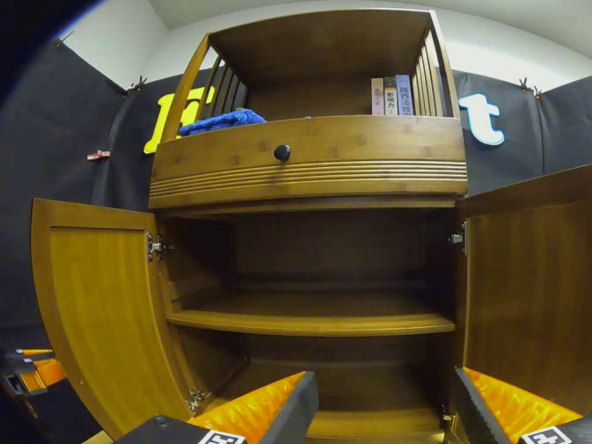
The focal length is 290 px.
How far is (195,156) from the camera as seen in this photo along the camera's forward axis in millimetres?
486

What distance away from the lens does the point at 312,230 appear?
0.81 m

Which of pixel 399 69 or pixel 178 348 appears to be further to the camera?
pixel 399 69

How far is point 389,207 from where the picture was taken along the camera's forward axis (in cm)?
41.5

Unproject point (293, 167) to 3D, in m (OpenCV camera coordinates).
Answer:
(-0.007, -0.097, 0.439)

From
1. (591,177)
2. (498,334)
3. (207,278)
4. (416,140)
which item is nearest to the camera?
(591,177)

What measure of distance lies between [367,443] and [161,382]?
1.544 ft

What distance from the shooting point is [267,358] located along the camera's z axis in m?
0.81

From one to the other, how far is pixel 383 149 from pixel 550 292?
12.84 inches

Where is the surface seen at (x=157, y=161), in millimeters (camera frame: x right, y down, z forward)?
(-287, -138, 508)

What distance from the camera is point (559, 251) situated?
0.530 feet

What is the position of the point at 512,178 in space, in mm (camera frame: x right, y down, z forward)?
(828, -222, 860)

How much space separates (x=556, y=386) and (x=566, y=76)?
69.70 inches

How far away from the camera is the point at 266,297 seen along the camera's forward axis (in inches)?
27.26

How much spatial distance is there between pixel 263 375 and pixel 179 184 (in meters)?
0.63

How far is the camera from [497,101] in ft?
2.95

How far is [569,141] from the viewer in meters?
0.69

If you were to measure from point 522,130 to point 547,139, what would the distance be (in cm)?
12.8

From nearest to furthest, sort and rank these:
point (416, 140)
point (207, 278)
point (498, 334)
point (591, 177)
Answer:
point (591, 177) → point (498, 334) → point (416, 140) → point (207, 278)

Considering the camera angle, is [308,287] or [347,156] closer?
[347,156]

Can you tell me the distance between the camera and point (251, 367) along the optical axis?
0.77 metres

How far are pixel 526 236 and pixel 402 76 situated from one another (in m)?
0.63

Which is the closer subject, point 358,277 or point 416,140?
point 416,140
